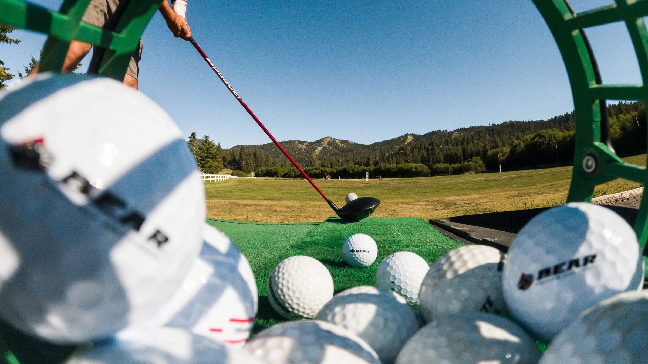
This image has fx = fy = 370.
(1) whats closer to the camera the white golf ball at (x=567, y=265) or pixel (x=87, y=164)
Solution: Looks like pixel (x=87, y=164).
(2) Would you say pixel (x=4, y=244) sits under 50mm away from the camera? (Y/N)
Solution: N
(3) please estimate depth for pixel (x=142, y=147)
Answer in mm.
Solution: About 88mm from the camera.
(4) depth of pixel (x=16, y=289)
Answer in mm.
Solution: Roughly 84mm.
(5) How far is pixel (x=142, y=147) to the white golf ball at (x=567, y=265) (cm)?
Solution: About 11.8cm.
